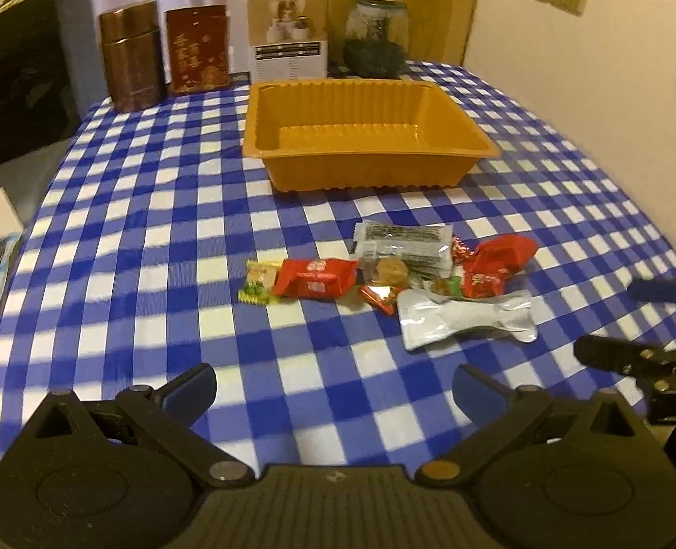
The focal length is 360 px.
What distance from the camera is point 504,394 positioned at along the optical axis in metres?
0.09

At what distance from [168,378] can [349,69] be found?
65.5 cm

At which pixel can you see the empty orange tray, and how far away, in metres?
(369, 131), 0.488 metres

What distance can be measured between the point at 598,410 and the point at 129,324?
11.93 inches

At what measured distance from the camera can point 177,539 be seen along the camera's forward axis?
40mm

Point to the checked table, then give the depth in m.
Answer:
(149, 242), 0.320 m

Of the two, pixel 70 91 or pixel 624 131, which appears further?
pixel 70 91

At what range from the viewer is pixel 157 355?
0.24m

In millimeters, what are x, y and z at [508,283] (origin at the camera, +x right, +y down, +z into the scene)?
(161, 8, 317)

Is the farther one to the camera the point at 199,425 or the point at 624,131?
the point at 624,131

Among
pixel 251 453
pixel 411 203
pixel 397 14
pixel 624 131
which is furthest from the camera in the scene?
pixel 397 14

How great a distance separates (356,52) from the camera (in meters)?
0.60

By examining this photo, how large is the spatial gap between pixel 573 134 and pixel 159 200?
0.69m

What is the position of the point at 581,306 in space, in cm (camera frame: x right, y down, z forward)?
(24.4, 3.2, 30.2)

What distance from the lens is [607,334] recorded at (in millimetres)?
281

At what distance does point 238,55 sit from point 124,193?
442 millimetres

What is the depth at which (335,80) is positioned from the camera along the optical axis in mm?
459

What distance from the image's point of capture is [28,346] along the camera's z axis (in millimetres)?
228

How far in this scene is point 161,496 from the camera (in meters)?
0.05
